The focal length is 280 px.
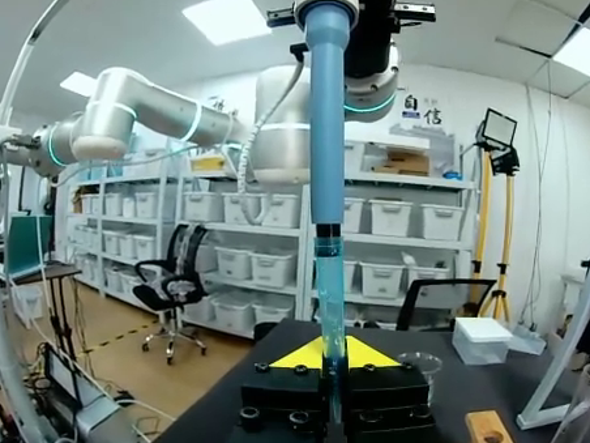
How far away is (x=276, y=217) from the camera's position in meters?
1.989

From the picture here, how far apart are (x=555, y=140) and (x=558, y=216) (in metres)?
0.784

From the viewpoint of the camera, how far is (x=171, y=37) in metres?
2.014

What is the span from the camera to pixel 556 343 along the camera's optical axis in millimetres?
1302

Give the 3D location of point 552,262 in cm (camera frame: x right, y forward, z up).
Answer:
(238.5, 171.1, -34.3)

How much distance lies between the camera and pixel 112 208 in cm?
262.4

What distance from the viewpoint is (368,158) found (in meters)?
2.206

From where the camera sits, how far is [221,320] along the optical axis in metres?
2.067

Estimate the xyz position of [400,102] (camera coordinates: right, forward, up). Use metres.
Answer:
(0.918, 2.222, 1.105)

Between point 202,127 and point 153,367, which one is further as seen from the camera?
point 153,367

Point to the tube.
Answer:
(332, 293)

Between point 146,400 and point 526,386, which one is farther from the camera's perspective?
point 146,400

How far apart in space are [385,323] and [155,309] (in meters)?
1.631

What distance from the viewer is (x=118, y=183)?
2919 mm

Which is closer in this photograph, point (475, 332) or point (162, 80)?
point (475, 332)

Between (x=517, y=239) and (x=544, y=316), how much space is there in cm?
87.6

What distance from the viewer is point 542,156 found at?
177.3cm

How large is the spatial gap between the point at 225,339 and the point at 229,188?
1373 mm
